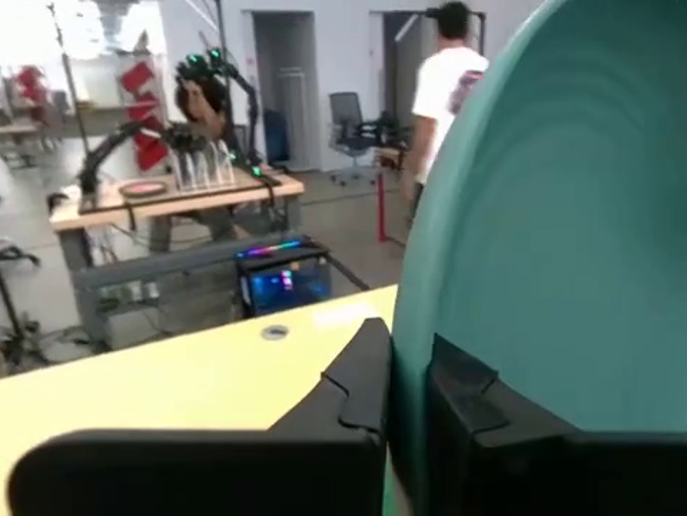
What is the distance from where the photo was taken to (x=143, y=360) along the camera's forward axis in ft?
3.636

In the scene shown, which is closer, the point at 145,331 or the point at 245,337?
the point at 245,337

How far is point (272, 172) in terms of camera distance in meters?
2.768

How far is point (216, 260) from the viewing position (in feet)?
8.376

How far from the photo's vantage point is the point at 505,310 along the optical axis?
5.50 inches

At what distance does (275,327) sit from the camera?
1232 mm

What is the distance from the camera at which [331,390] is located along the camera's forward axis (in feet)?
0.228

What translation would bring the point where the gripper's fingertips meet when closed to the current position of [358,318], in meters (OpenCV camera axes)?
(0.029, 0.145, 1.148)

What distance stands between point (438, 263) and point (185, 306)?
109.26 inches

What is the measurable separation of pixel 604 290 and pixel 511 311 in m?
0.053

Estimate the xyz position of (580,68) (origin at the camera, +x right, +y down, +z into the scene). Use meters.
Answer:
(0.078, -0.062, 0.150)

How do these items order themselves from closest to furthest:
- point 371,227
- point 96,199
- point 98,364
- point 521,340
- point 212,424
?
point 521,340 < point 212,424 < point 98,364 < point 96,199 < point 371,227

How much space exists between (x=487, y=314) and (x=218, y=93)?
290.2 centimetres

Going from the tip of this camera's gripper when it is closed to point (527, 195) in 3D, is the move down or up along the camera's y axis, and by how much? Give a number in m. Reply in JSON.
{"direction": "up", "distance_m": 0.040}

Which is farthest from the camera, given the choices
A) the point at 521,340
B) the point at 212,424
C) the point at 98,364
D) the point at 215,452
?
the point at 98,364

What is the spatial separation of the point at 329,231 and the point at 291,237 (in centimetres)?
159.7

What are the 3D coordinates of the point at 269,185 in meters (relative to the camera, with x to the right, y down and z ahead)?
(-0.398, -0.391, 2.523)

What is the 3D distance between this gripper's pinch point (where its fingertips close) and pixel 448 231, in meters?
0.033

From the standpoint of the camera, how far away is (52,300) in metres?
3.082

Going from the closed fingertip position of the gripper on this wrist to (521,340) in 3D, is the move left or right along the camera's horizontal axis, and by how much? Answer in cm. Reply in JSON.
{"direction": "right", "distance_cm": 4.3}

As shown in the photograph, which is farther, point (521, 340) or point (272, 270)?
point (272, 270)

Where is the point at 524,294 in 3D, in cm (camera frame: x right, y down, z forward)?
(5.7, 1.2, 14.5)

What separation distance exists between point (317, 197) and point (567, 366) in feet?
16.594

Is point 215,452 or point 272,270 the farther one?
point 272,270

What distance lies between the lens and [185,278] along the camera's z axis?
268.1 cm

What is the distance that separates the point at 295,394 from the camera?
3.144 ft

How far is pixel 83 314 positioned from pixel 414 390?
2644 millimetres
